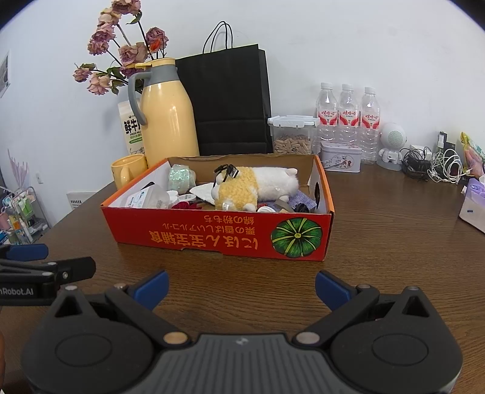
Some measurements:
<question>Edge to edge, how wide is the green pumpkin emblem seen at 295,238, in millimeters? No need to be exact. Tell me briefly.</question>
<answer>I'd estimate 59 mm.</answer>
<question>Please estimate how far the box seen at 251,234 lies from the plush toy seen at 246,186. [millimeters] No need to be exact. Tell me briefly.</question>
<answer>That's roughly 62 mm.</answer>
